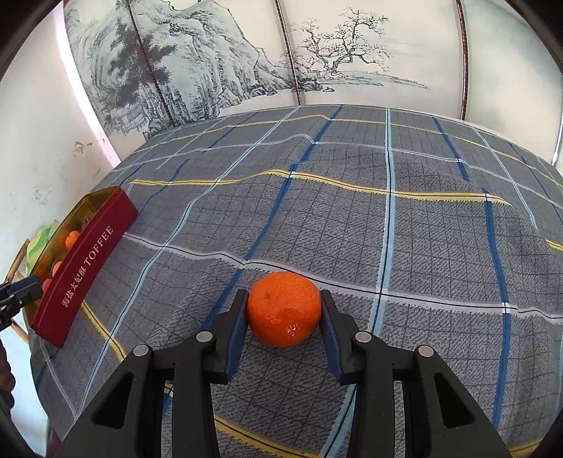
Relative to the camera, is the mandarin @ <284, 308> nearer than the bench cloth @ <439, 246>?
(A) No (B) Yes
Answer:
(B)
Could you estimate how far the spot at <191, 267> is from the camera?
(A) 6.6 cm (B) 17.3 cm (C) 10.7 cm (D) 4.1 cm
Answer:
(B)
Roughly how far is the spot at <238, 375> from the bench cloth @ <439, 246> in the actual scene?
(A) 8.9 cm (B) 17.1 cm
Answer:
(B)
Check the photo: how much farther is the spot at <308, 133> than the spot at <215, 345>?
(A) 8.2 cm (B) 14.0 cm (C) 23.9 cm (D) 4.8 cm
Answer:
(C)
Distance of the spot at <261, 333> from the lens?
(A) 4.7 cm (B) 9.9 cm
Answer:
(B)
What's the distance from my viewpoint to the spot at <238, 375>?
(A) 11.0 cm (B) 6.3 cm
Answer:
(A)
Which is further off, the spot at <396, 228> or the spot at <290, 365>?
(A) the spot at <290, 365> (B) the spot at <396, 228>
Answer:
(B)
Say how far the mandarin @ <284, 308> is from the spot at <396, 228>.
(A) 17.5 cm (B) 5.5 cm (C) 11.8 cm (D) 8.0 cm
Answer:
(C)
